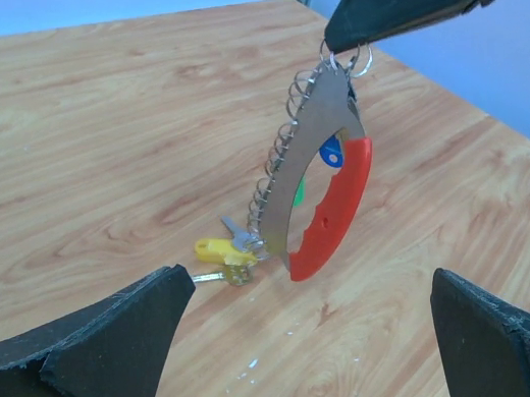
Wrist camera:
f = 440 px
Q1. After a quarter turn clockwise, is the curved red clip above or below the yellow-tagged key seen at [217, 251]?
A1. below

Q2. Leave the leftmost of the two items and take the other. Which one gets taken, the curved red clip or the yellow-tagged key seen at [217, 251]?
A2. the curved red clip

